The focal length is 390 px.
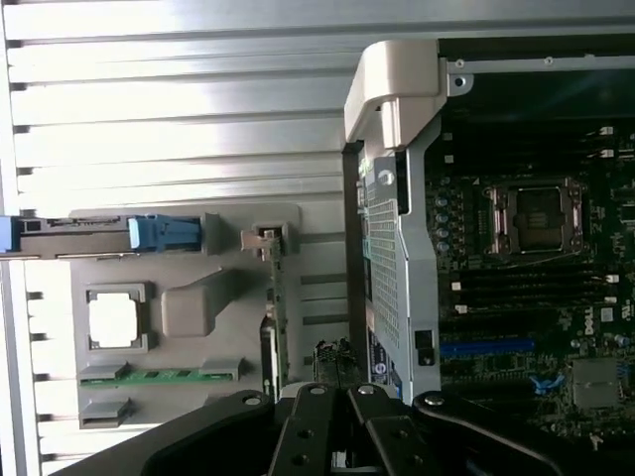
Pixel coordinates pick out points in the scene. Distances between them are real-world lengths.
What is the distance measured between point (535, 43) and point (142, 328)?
0.37 m

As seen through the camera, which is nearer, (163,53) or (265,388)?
(265,388)

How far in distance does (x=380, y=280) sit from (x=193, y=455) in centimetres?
21.9

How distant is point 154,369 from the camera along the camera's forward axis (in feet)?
1.21

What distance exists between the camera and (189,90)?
372 millimetres

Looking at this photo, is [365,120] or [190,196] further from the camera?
[190,196]

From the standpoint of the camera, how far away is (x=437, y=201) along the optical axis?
35.9cm

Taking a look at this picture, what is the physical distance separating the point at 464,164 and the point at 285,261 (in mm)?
191

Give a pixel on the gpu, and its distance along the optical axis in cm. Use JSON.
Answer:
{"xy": [269, 336], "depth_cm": 30.1}

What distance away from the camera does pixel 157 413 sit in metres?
0.37

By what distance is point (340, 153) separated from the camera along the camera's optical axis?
377 mm

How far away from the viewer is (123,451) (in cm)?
7.8

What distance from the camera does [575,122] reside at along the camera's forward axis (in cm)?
35.8

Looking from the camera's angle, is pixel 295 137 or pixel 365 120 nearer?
pixel 365 120

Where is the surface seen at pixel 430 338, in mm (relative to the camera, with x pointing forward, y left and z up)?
(215, -62, -53)

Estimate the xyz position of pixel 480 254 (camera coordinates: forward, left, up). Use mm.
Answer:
(365, -154, -11)

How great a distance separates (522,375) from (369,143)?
26.4 centimetres

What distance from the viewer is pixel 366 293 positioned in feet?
1.16

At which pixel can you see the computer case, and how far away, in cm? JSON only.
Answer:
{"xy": [391, 249], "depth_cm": 25.0}

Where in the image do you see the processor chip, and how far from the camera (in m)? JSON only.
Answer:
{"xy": [113, 318], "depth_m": 0.354}
